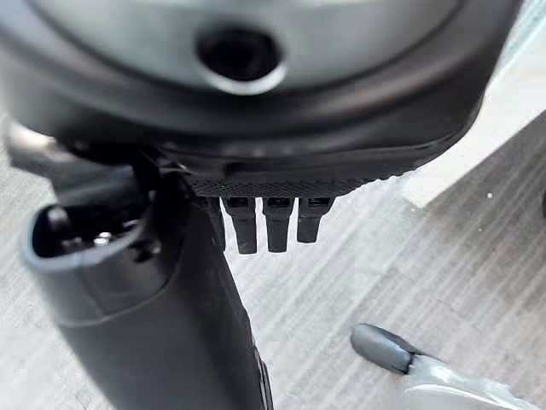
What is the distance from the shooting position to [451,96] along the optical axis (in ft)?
0.20

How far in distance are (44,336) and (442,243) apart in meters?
1.11

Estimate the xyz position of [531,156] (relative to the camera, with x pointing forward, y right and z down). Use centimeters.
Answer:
(55.6, 56.4, -12.4)

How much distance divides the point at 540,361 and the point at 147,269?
2.545ft

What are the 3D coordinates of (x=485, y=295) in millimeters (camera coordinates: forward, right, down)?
(539, 446, 172)

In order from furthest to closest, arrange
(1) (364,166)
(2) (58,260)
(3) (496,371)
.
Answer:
(3) (496,371) → (1) (364,166) → (2) (58,260)

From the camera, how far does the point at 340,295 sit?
59.7 centimetres

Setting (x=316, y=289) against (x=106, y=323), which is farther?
(x=316, y=289)

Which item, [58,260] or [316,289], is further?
[316,289]

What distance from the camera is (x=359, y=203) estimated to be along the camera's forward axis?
61.3 cm

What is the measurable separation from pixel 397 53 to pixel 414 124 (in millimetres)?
19

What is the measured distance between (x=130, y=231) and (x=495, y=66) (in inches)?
3.57

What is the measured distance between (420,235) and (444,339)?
223 millimetres

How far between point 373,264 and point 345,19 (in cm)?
60.6

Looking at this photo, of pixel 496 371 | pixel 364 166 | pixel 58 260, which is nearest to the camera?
pixel 58 260

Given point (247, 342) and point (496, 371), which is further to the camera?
point (496, 371)

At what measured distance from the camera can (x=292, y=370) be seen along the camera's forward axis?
601mm

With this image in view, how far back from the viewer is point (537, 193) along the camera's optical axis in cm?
54.4

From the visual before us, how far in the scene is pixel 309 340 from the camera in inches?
23.61

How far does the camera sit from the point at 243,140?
5.9 centimetres

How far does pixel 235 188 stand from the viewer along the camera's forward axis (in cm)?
8.5

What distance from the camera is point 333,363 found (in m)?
0.58

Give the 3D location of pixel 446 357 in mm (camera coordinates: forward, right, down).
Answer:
(540, 366, 301)
